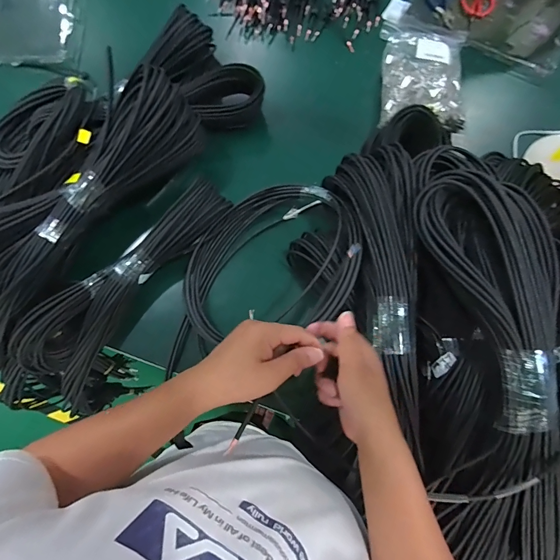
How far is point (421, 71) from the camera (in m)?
0.708
